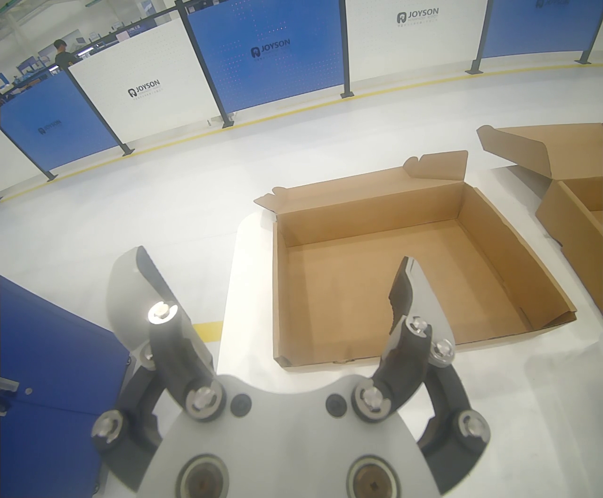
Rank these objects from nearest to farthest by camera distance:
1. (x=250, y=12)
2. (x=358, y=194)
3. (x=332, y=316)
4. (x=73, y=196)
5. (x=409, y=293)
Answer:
(x=409, y=293)
(x=332, y=316)
(x=358, y=194)
(x=250, y=12)
(x=73, y=196)

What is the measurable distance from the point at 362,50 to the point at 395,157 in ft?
4.927

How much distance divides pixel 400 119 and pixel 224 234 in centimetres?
189.5

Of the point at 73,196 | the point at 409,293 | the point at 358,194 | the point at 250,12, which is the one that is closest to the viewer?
the point at 409,293

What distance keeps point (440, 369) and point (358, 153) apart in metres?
1.993

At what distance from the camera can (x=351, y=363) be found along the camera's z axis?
263mm

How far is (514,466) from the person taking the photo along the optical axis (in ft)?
0.611

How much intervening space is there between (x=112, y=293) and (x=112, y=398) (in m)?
1.283

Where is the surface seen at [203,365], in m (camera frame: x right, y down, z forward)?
(-0.029, 0.038, 0.073)

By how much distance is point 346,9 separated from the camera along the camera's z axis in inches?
77.41

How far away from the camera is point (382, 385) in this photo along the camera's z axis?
63 mm

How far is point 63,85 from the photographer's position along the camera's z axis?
2.293m

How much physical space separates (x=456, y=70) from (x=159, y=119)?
362.2 cm

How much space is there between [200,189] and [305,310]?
197.0cm

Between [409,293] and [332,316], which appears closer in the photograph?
[409,293]

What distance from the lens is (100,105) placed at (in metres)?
2.541

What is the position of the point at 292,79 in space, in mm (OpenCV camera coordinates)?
(14, -1910, 2477)

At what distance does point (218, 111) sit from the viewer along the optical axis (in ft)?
9.022

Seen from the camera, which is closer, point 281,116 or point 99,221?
point 99,221

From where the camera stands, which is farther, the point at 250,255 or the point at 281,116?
the point at 281,116

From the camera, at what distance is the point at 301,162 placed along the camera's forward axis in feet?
6.326

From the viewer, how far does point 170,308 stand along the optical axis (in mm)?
79

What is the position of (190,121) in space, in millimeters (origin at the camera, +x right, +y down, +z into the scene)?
(-1299, -1633, 2820)
